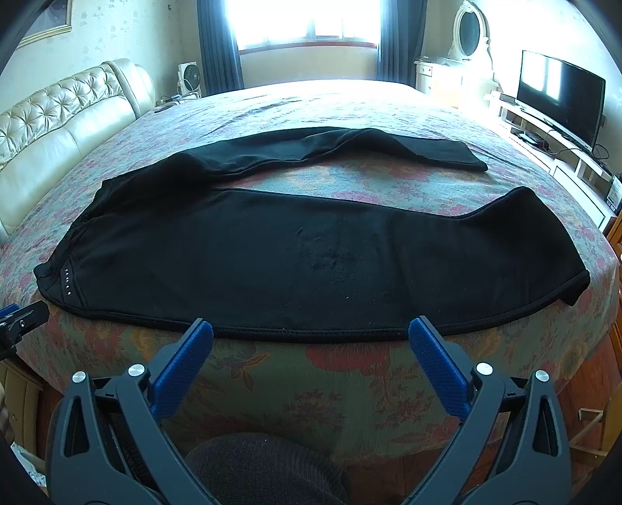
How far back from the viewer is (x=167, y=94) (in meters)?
1.969

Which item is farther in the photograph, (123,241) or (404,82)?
(404,82)

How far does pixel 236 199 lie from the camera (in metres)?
0.302

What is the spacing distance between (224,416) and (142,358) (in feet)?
0.293

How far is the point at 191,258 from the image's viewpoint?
23.6 centimetres

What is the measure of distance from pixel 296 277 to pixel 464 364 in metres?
0.163

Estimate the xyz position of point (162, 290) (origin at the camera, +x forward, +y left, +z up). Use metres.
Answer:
(0.207, 0.149, -0.037)

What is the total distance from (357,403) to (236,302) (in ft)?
0.421

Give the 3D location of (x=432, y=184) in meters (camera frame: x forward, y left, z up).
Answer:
(0.300, -0.173, 0.098)

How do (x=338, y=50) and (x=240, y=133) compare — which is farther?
(x=338, y=50)

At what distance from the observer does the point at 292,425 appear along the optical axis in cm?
14.4

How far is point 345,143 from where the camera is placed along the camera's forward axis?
1.197ft

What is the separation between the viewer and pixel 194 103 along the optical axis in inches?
42.51

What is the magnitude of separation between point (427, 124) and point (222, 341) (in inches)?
25.51

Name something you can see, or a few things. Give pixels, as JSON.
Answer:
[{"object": "flat black television screen", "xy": [560, 93]}]

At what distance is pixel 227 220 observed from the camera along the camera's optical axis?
27.3 centimetres

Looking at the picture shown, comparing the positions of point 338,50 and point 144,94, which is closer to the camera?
point 144,94

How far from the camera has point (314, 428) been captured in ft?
0.468
